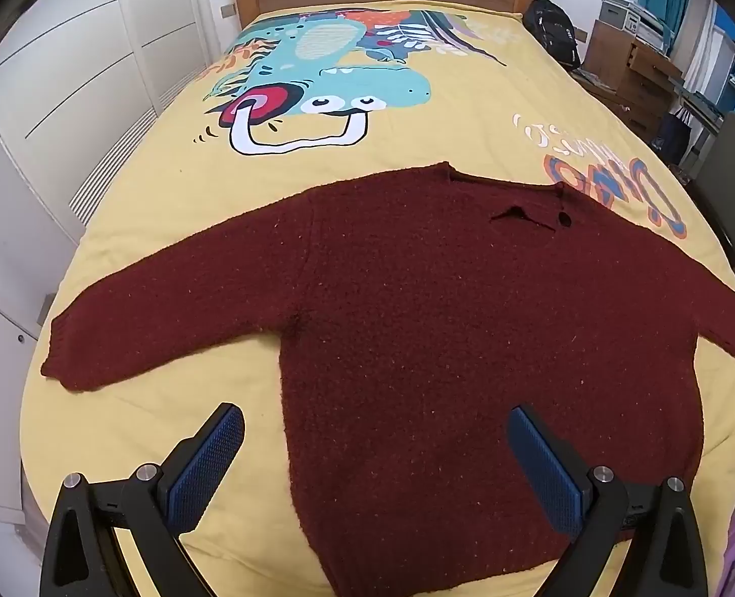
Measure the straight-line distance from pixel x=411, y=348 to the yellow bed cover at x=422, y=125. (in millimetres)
385 millimetres
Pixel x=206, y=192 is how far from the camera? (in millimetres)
About 394 millimetres from the camera.
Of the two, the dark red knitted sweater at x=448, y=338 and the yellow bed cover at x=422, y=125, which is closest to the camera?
The dark red knitted sweater is nearer.
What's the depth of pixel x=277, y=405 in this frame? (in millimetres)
Depth: 248 millimetres.
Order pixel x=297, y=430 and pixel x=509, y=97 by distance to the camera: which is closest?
Pixel x=297, y=430, I think.
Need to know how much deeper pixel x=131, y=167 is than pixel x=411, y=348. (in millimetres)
Around 230 millimetres, I think.
